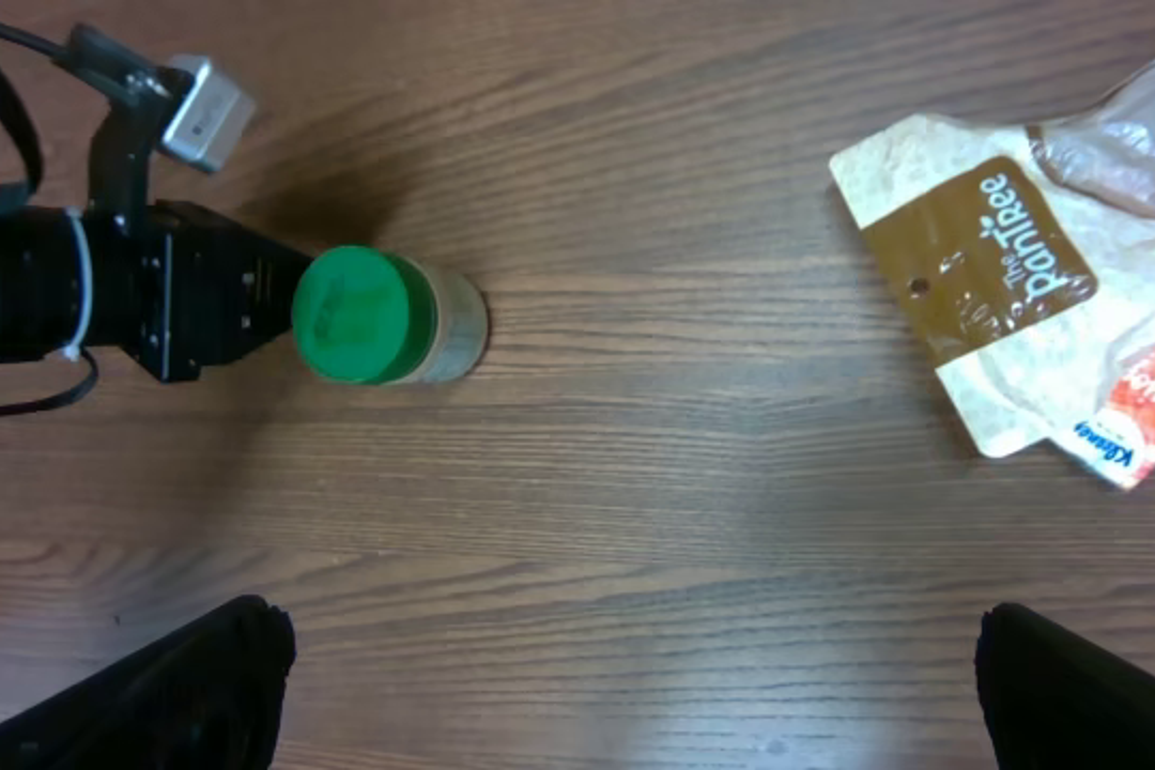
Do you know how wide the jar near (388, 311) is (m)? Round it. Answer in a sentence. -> A grasp on the jar near (388, 311) requires a jaw opening of about 0.06 metres.
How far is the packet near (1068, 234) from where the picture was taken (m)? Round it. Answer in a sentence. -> The packet near (1068, 234) has a depth from the camera of 0.26 metres.
